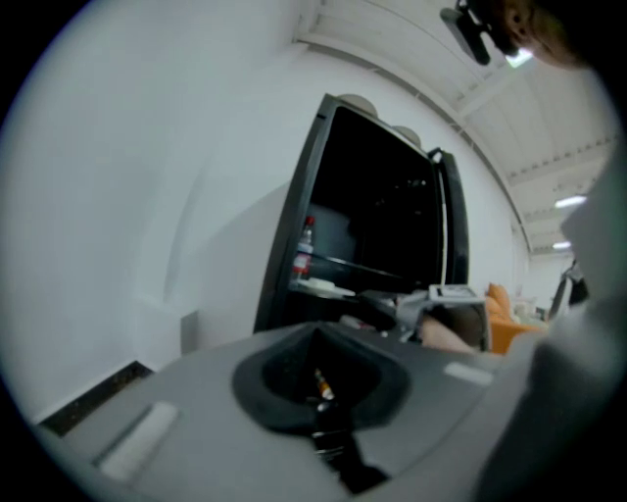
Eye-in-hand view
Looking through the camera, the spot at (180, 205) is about 42.9 centimetres away.
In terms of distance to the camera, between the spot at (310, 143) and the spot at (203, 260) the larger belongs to the spot at (203, 260).
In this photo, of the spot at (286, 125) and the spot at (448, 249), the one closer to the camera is the spot at (448, 249).
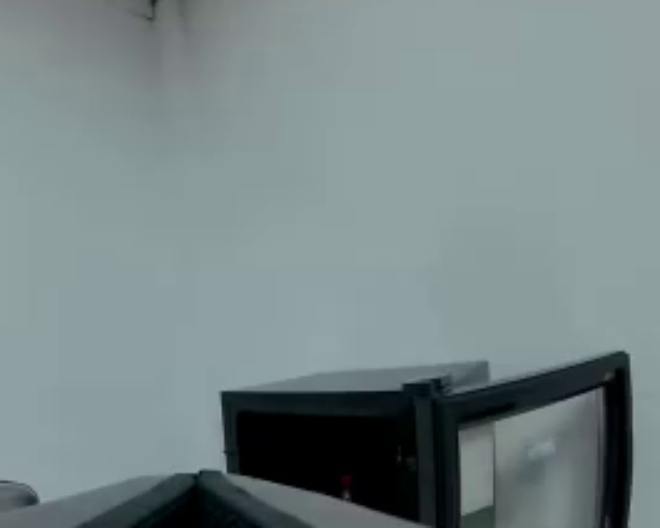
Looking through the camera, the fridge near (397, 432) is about 48.2 centimetres away.
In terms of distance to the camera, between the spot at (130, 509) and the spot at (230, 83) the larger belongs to the spot at (230, 83).
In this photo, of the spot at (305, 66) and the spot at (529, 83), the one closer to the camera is the spot at (529, 83).
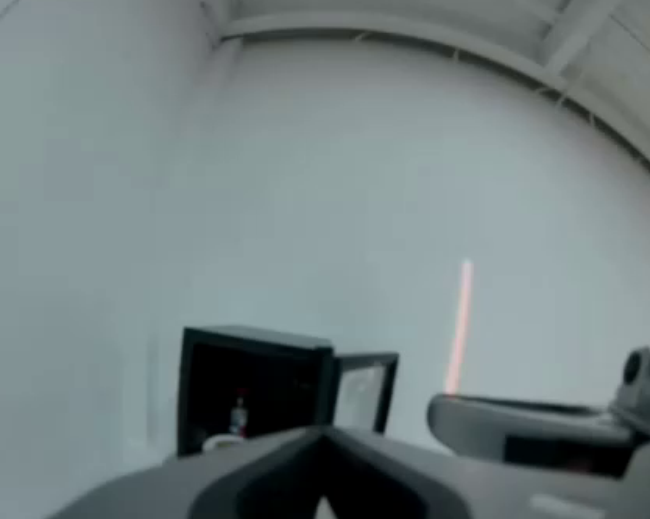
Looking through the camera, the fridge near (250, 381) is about 74.0 centimetres away.
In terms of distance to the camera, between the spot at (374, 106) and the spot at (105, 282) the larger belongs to the spot at (374, 106).
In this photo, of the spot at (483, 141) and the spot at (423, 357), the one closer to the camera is the spot at (423, 357).
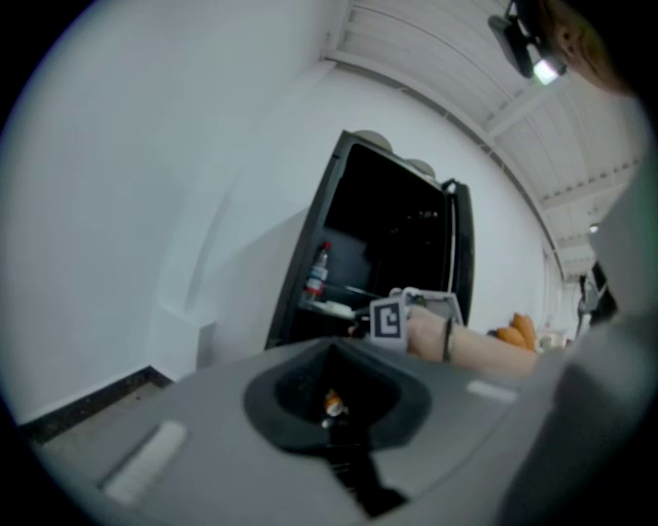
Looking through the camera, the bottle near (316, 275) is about 50.7 centimetres away.
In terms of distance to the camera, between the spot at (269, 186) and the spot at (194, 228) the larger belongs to the spot at (269, 186).
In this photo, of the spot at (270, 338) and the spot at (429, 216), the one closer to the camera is the spot at (270, 338).
